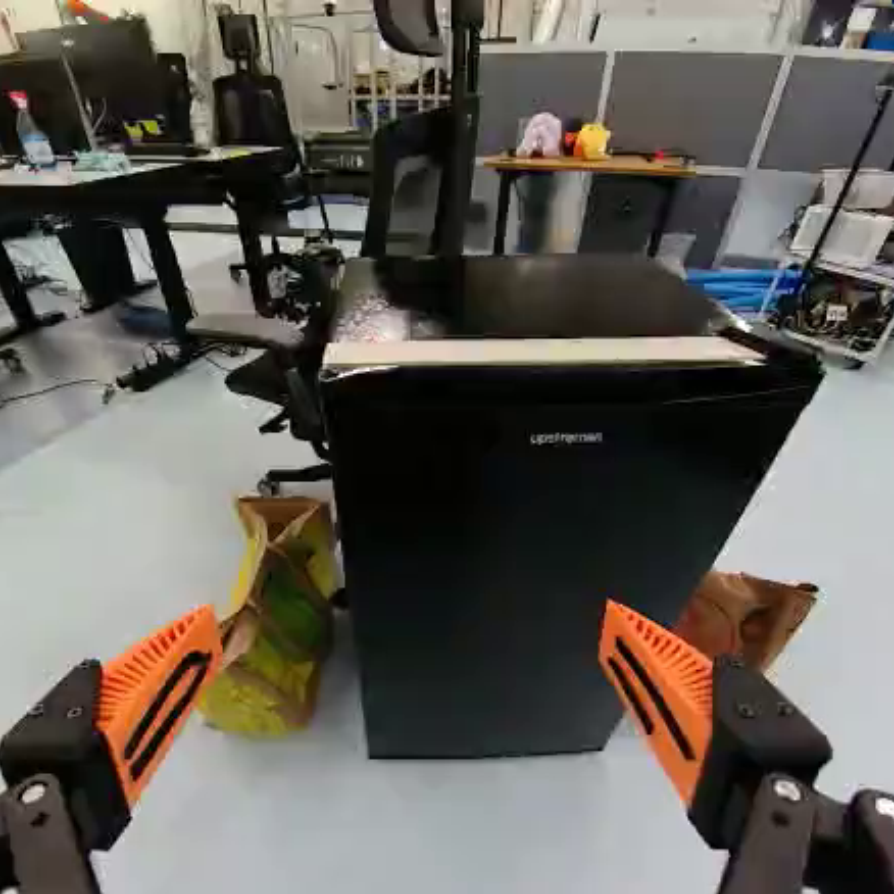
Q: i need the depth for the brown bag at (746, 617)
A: 36.3 in.
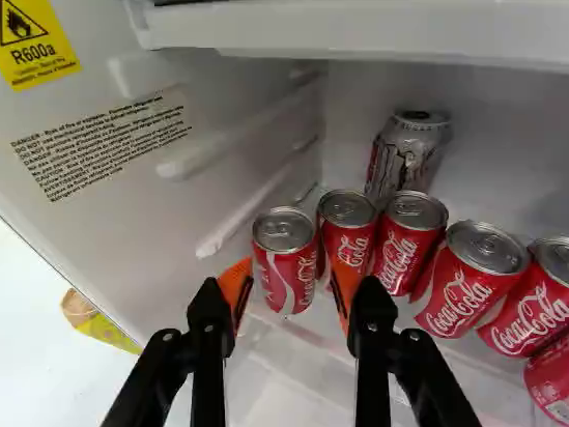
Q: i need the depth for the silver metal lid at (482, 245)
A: 7.2 in.
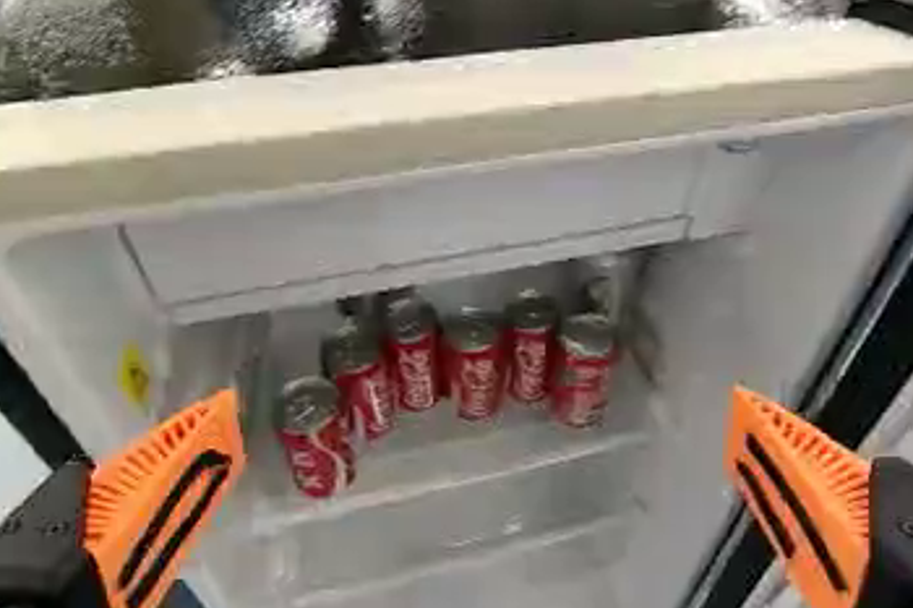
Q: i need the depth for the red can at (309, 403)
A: 19.5 in.
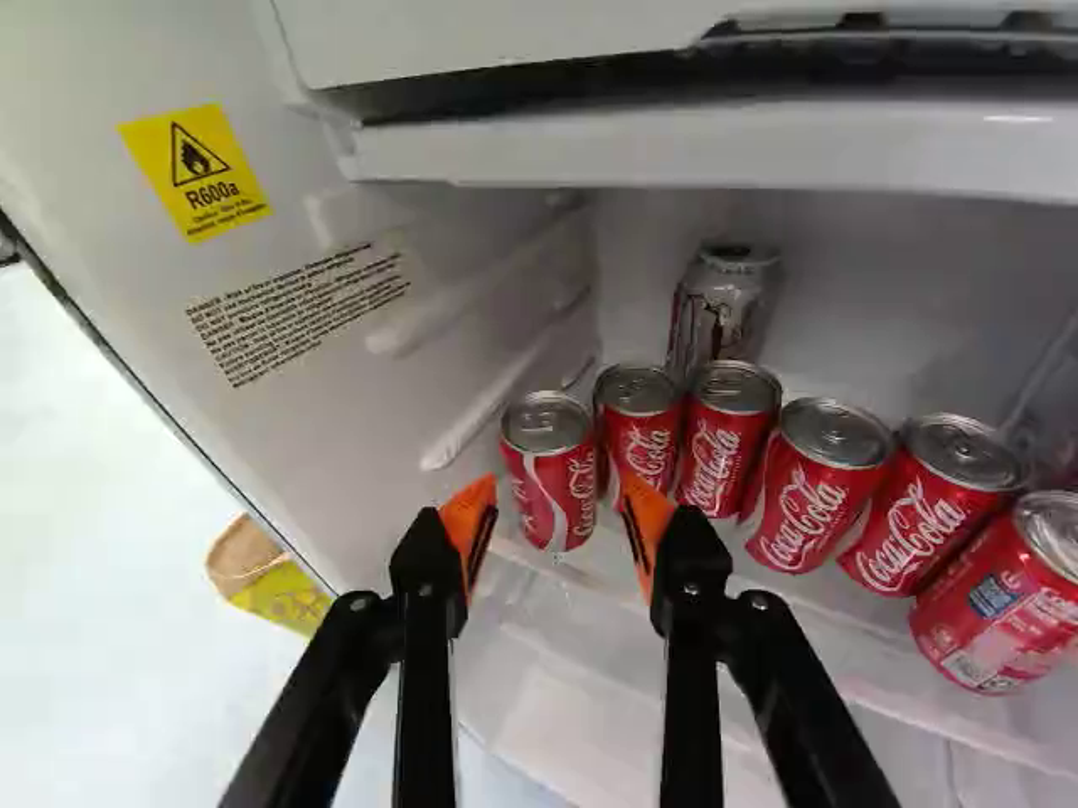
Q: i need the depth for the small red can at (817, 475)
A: 7.9 in.
